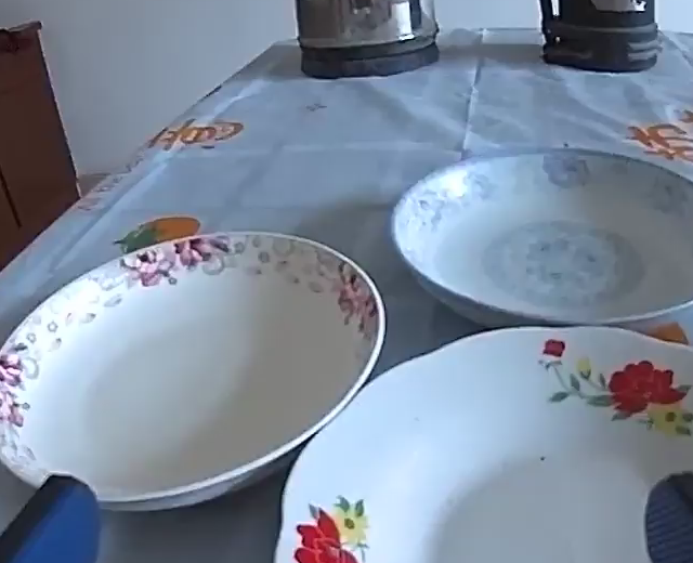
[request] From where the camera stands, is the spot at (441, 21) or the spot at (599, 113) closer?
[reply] spot at (599, 113)
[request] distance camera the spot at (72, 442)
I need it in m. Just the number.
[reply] 0.258
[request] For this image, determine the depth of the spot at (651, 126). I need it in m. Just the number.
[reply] 0.491
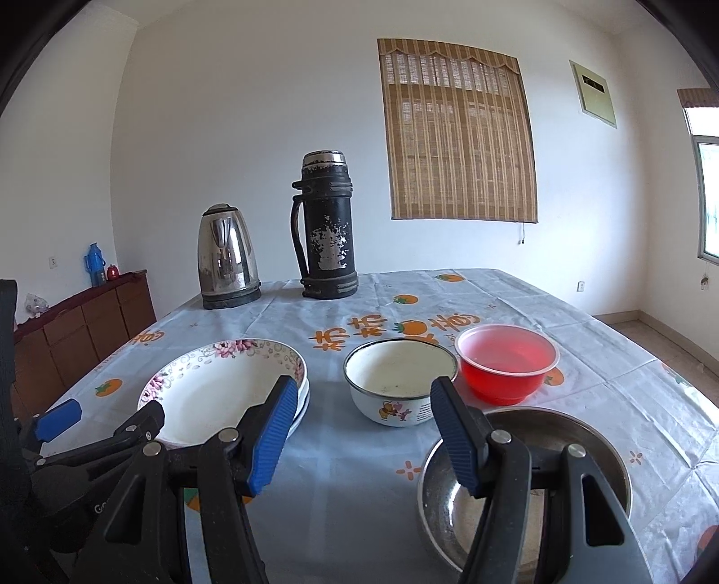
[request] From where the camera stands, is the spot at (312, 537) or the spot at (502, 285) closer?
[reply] spot at (312, 537)
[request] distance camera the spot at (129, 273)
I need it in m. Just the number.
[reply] 1.788
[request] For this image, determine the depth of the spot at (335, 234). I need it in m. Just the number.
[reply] 0.578
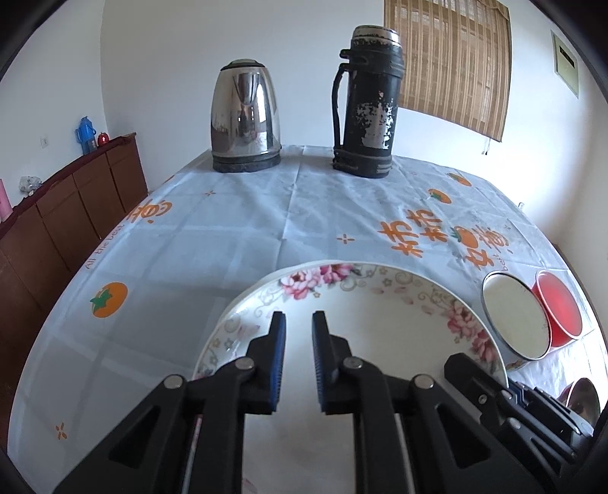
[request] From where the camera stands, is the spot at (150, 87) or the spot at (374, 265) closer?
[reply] spot at (374, 265)
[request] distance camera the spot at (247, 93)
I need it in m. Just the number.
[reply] 0.355
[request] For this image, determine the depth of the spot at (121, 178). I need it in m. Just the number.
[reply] 1.586
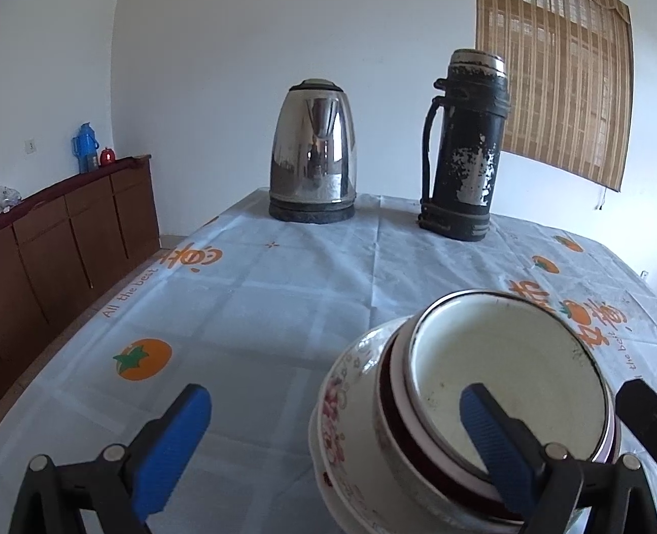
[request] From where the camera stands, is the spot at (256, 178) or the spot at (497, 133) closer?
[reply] spot at (497, 133)
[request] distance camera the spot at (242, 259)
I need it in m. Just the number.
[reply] 0.393
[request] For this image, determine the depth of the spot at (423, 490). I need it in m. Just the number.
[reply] 0.080
